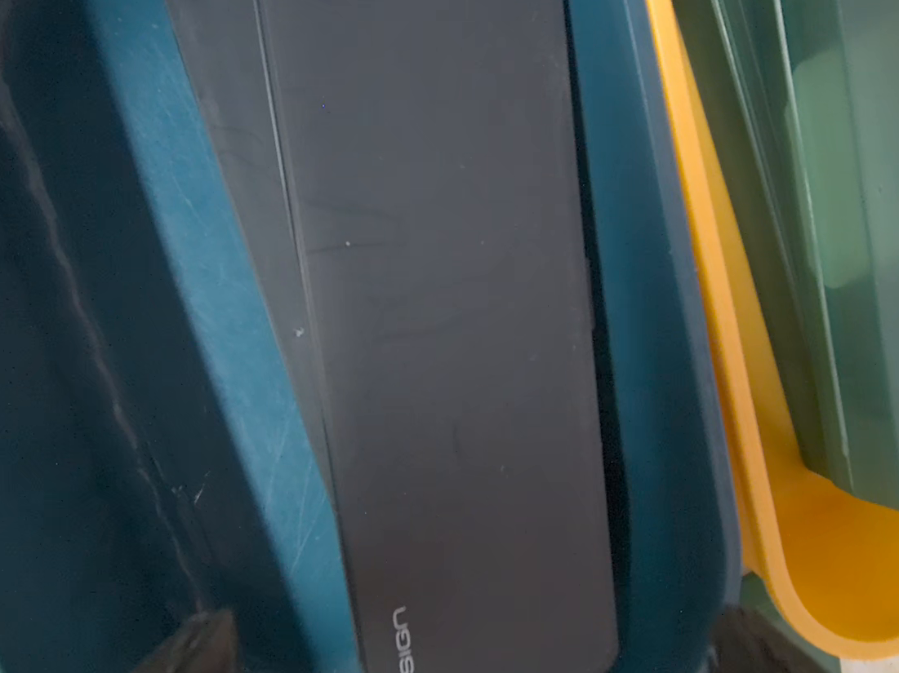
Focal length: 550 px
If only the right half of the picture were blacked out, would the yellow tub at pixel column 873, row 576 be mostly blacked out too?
Yes
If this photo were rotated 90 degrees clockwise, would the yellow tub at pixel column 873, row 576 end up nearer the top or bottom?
Bottom
